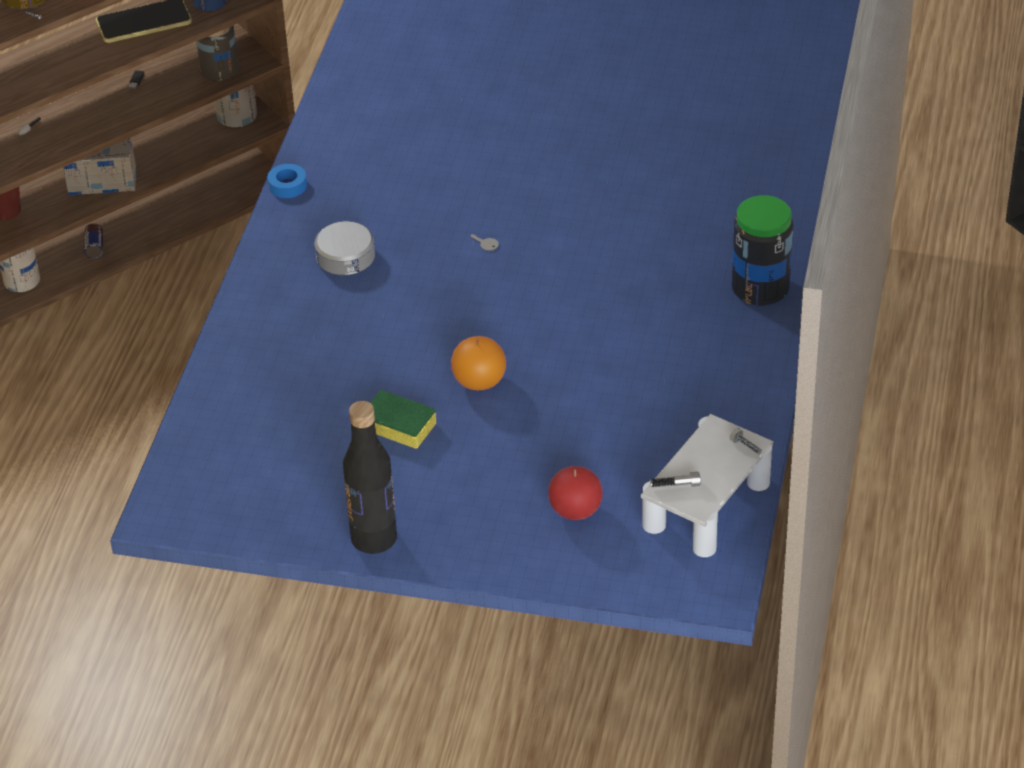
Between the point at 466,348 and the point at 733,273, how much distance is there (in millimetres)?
409

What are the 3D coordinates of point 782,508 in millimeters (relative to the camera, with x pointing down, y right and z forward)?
(205, 444, 4270)

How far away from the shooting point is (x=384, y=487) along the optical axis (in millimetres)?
3255

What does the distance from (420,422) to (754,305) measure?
0.523m

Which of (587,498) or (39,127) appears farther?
(39,127)

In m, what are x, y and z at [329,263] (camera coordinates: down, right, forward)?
(-0.171, -0.260, 3.697)

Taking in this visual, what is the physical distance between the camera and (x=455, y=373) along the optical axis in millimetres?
3510

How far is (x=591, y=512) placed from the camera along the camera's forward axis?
333.5 centimetres

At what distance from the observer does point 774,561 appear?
164.87 inches

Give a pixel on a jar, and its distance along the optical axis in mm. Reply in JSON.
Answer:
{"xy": [762, 250], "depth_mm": 3562}

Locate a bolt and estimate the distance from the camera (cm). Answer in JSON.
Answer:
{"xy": [739, 437], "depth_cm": 334.5}

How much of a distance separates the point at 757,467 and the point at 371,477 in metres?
0.508

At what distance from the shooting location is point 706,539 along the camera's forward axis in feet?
10.775

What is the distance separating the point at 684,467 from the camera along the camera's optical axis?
332.7 cm

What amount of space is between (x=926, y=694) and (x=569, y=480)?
3.074ft

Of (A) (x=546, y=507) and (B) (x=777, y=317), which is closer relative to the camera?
(A) (x=546, y=507)

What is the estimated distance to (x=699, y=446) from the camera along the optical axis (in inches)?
132.00

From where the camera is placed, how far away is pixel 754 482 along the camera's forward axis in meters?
3.378

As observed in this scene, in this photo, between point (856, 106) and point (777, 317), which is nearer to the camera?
point (856, 106)
